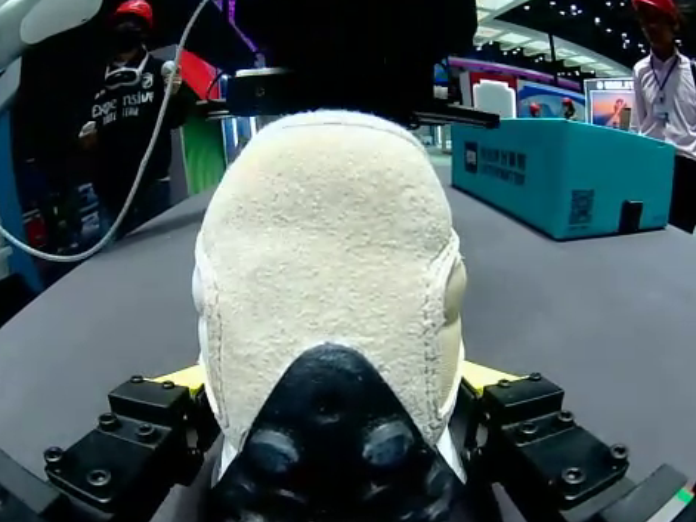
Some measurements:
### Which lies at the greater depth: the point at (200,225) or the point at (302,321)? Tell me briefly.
The point at (200,225) is the more distant one.

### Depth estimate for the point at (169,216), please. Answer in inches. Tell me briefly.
The camera is 21.2 inches from the point at (169,216).

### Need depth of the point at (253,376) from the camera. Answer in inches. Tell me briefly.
Maybe 2.6 inches.

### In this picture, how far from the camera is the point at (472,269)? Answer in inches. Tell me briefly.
Around 10.4 inches.

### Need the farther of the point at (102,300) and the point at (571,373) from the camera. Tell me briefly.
The point at (102,300), by depth.

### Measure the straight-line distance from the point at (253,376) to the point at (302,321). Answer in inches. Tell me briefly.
About 0.7 inches, straight-line.

